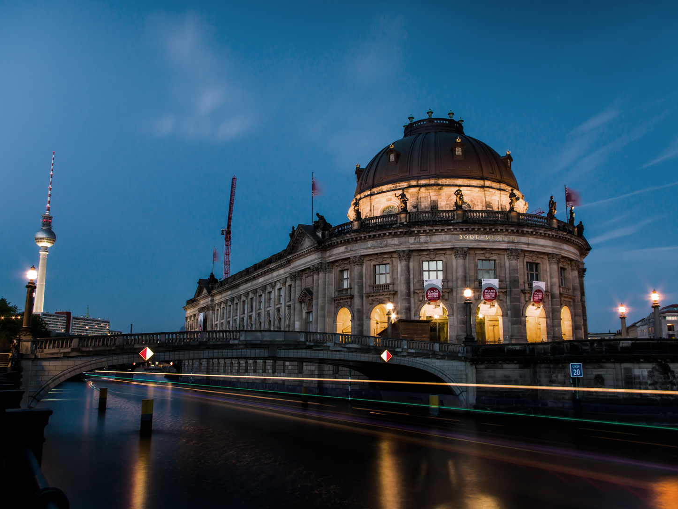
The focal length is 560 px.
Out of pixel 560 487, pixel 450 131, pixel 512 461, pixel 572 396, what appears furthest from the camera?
pixel 450 131

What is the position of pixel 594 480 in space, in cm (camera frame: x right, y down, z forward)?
(705, 624, 1537)

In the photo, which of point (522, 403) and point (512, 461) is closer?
point (512, 461)

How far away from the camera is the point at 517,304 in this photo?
5028cm

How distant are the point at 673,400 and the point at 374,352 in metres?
18.7

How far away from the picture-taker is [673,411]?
108ft

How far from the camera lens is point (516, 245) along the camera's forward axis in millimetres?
51744

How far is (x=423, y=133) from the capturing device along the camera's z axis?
2654 inches

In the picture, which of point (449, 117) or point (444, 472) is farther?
point (449, 117)

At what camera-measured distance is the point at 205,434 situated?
25.8 meters

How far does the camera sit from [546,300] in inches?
2053

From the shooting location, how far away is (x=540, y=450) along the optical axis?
21103 mm

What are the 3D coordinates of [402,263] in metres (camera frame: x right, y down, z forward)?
(6.05, 0.87, 53.13)

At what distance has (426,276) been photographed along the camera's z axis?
52987 mm

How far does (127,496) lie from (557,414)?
29882 millimetres

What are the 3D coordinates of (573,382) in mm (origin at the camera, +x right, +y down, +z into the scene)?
(15142, 8261, 36050)

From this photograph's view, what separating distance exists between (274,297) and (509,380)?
129 feet

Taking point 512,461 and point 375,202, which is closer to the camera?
point 512,461

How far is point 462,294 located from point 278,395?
894 inches

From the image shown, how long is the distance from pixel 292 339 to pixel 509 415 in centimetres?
1566

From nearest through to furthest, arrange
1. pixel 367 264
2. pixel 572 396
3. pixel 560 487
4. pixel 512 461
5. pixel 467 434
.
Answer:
pixel 560 487
pixel 512 461
pixel 467 434
pixel 572 396
pixel 367 264

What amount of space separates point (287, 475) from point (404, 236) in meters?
38.7

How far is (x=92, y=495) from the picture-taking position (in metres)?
14.4
